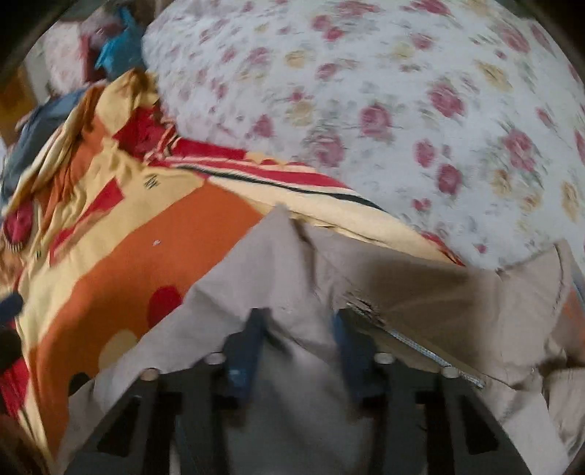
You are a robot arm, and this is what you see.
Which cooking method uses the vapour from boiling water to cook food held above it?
Steaming
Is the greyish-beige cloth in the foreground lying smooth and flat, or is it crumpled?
Crumpled
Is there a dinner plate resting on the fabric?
No, there is no dinner plate on the fabric.
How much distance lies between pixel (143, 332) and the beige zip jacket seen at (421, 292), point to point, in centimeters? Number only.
16.9
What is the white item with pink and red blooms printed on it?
It is a piece of floral-patterned fabric.
